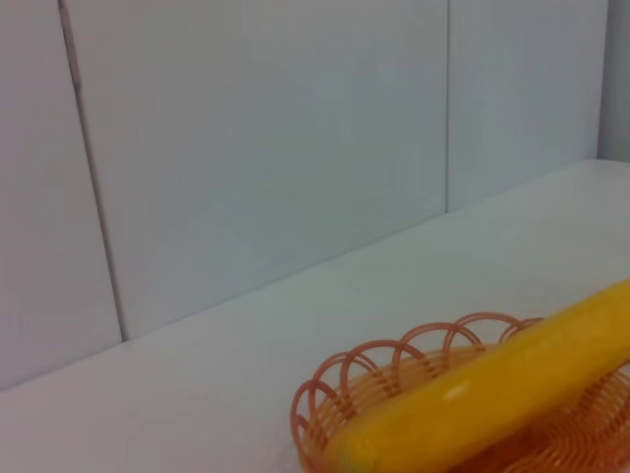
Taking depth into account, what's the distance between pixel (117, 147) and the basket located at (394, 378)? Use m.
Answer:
0.234 meters
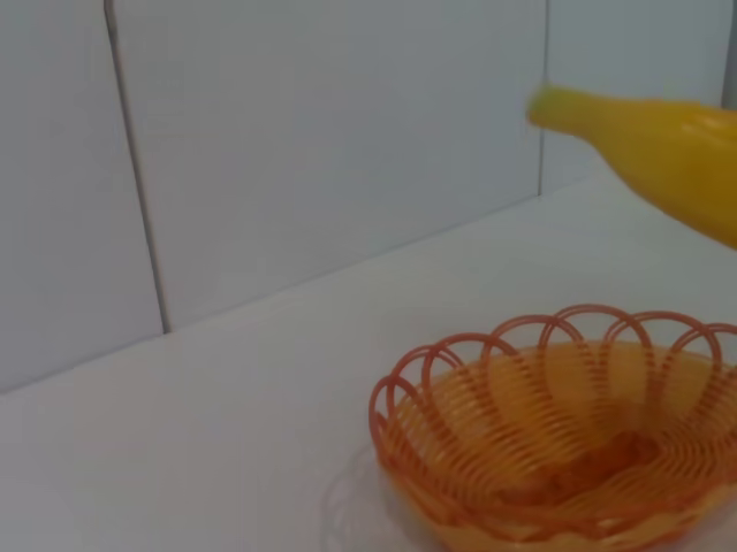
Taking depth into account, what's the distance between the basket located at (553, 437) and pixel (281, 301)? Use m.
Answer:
0.226 meters
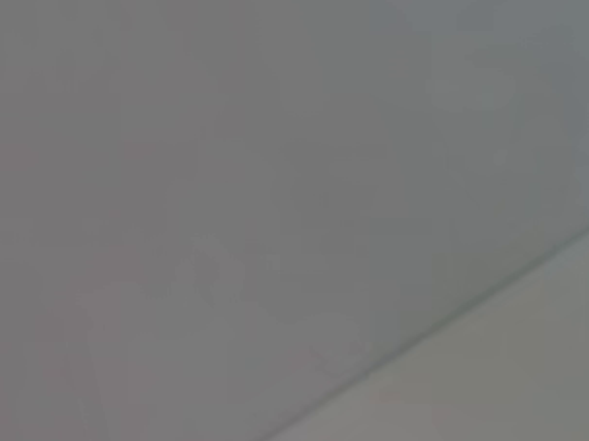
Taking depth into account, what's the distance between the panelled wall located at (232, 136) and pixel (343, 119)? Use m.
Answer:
0.050 meters
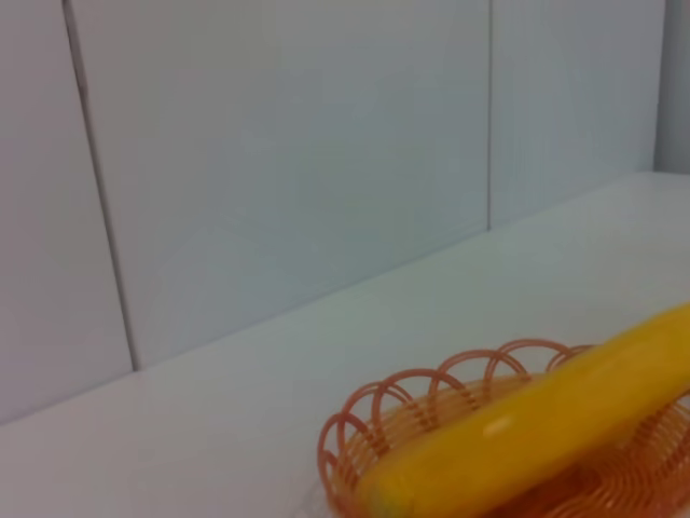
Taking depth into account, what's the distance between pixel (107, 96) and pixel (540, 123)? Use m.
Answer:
0.466 meters
